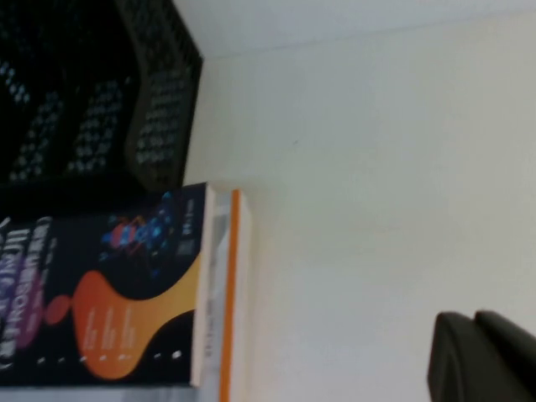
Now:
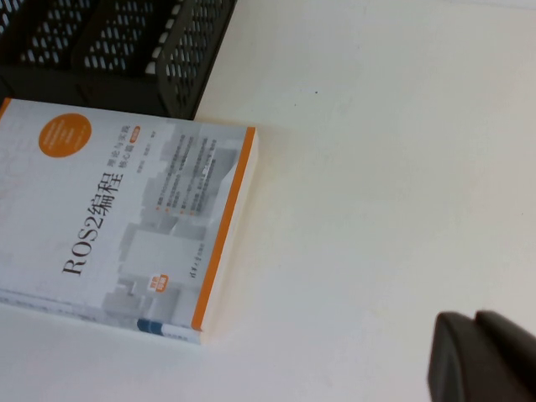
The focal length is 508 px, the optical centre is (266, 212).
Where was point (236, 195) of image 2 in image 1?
[235, 259]
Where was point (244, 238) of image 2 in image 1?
[256, 302]
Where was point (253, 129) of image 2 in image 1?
[237, 191]
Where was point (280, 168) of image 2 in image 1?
[276, 222]
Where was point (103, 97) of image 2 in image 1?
[84, 197]
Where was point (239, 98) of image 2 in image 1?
[221, 165]
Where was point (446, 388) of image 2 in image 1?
on the gripper
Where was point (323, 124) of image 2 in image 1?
[309, 168]
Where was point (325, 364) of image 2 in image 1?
out of view
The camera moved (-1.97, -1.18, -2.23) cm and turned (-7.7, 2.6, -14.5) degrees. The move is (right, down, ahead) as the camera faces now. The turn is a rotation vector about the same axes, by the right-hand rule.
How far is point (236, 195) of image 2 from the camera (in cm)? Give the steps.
Same point in image 1: (235, 259)
Lens distortion: small
Without the rotation = (235, 259) rotated by (7.7, -2.6, 14.5) degrees = (210, 179)
Disparity in x = 210 − 236 = -26 px
Pixels from centre = 210 − 266 = -56 px
Depth = (focal length × move right − pixels from centre × move ahead) / disparity = (508 × (-1.97) − (-56) × (-2.23)) / (-26) = (-1000.76 − 124.88) / (-26) = -1125.64 / (-26) = 43.3 cm
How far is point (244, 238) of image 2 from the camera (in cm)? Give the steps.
Same point in image 1: (256, 302)
Lens distortion: small
Without the rotation = (256, 302) rotated by (7.7, -2.6, 14.5) degrees = (220, 226)
Disparity in x = 220 − 244 = -24 px
Pixels from centre = 220 − 266 = -46 px
Depth = (focal length × move right − pixels from centre × move ahead) / disparity = (508 × (-1.97) − (-46) × (-2.23)) / (-24) = (-1000.76 − 102.58) / (-24) = -1103.34 / (-24) = 46.0 cm
